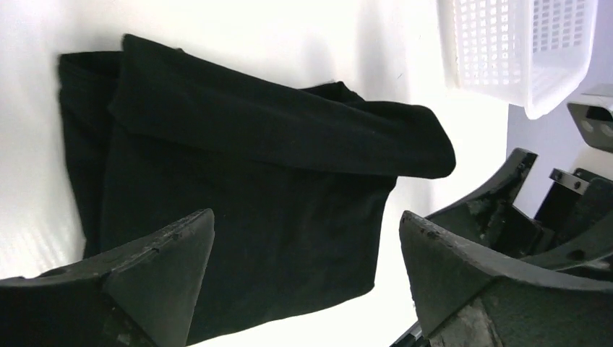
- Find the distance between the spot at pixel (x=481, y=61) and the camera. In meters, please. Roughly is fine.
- 0.41 metres.
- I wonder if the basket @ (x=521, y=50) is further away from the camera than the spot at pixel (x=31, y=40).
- Yes.
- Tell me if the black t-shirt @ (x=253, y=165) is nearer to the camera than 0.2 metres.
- No.
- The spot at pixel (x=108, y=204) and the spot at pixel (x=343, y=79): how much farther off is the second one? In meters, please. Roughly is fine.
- 0.12 metres.
